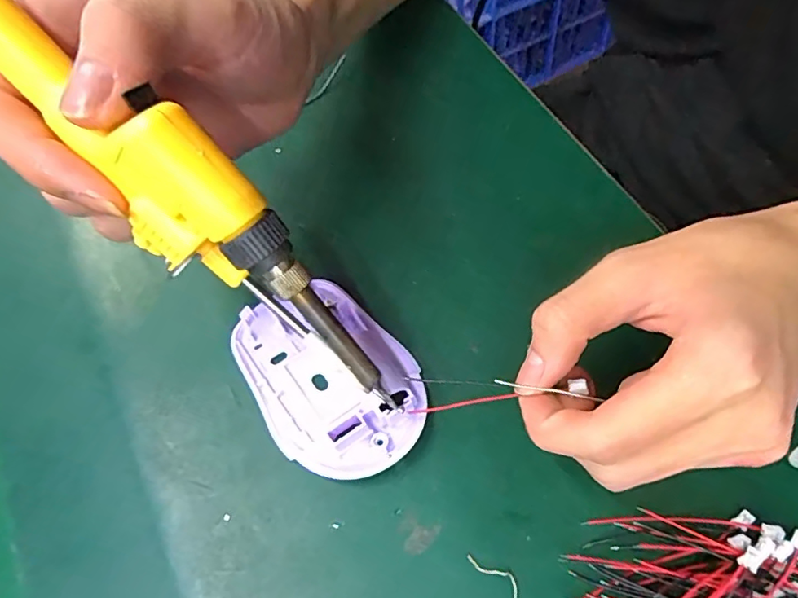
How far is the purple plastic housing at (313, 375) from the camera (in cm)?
23.1
